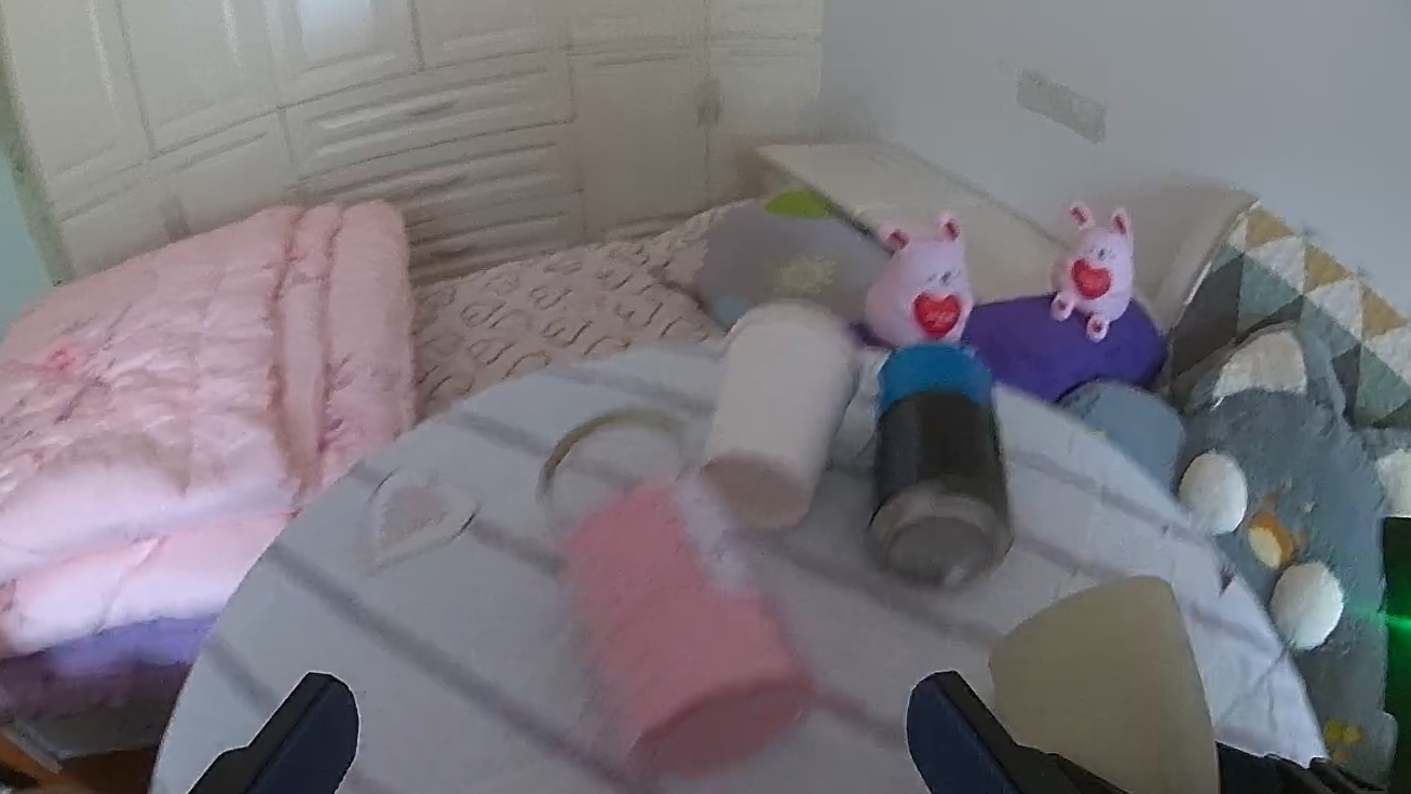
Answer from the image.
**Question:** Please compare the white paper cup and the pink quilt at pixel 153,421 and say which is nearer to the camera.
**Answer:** Comparing how far the white paper cup and the pink quilt are from the camera, the nearer is the white paper cup.

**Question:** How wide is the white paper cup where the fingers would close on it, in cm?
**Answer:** For the white paper cup, the width is 5.7 cm.

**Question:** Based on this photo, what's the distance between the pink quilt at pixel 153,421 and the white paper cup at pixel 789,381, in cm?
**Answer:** The real-world distance between the pink quilt at pixel 153,421 and the white paper cup at pixel 789,381 is approximately 77.7 cm.

